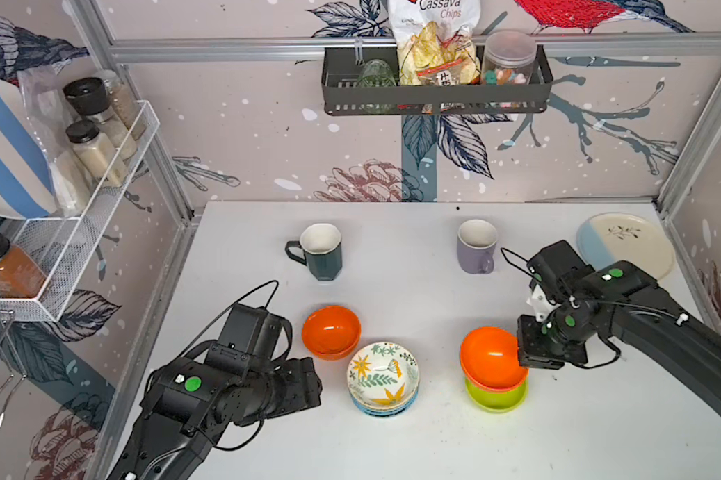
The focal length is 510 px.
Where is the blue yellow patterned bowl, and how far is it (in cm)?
(399, 410), 84.1 cm
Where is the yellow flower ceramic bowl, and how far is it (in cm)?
(378, 374), 89.8 cm
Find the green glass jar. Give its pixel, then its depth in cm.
(375, 74), 94.6 cm
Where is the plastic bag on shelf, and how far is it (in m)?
(45, 88), 0.723 m
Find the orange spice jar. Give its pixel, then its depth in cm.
(3, 270), 62.1 cm
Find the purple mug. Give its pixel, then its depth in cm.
(476, 238), 108.0 cm
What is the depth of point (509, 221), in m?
1.211
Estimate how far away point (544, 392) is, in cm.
92.0
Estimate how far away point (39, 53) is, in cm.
81.2
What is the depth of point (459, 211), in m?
1.234
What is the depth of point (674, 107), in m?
1.108
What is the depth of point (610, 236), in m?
1.171
